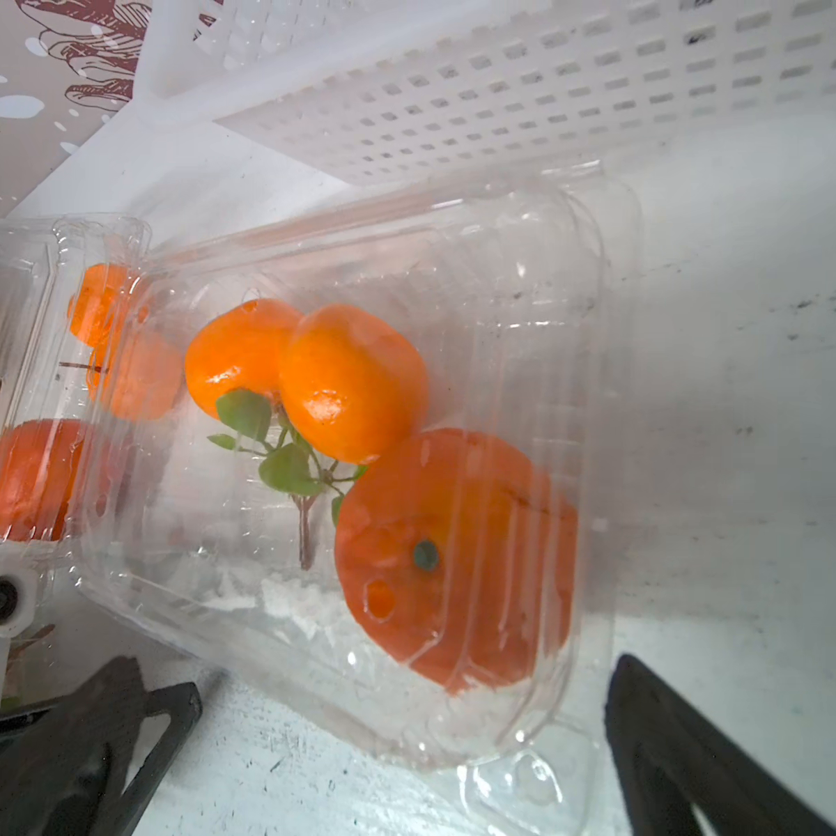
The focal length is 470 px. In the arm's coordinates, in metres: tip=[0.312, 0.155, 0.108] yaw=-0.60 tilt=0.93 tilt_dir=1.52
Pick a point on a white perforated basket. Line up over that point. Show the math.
White perforated basket: pixel (592, 76)
Spot straight below the gripper: (525, 631)
Error right in the image ≈ 0.050 m
Error up in the image ≈ 0.158 m
Image right, in the arm's axes = (cos(yaw), sin(yaw)) = (cos(-0.60), sin(-0.60)) = (0.825, -0.565)
Image up, in the arm's axes = (-sin(yaw), cos(yaw)) = (0.565, 0.825)
Move = error right × image right + error up × image up = 0.050 × (0.825, -0.565) + 0.158 × (0.565, 0.825) = (0.131, 0.102) m
Target = tip + move = (0.312, 0.155) + (0.131, 0.102) = (0.443, 0.257) m
Length of the move = √(0.131² + 0.102²) = 0.166 m
Lined up already (within 0.02 m)? 0.166 ≥ 0.02, so no
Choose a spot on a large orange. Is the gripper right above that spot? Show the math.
Large orange: pixel (234, 350)
Spot straight below the gripper: (525, 631)
Error right in the image ≈ -0.089 m
Error up in the image ≈ 0.098 m
Image right, in the arm's axes = (cos(yaw), sin(yaw)) = (cos(-0.60), sin(-0.60)) = (0.825, -0.565)
Image up, in the arm's axes = (-sin(yaw), cos(yaw)) = (0.565, 0.825)
Move = error right × image right + error up × image up = -0.089 × (0.825, -0.565) + 0.098 × (0.565, 0.825) = (-0.018, 0.131) m
Target = tip + move = (0.312, 0.155) + (-0.018, 0.131) = (0.294, 0.286) m
Length of the move = √((-0.018)² + 0.131²) = 0.132 m
Lined up (within 0.02 m)? 0.132 ≥ 0.02, so no
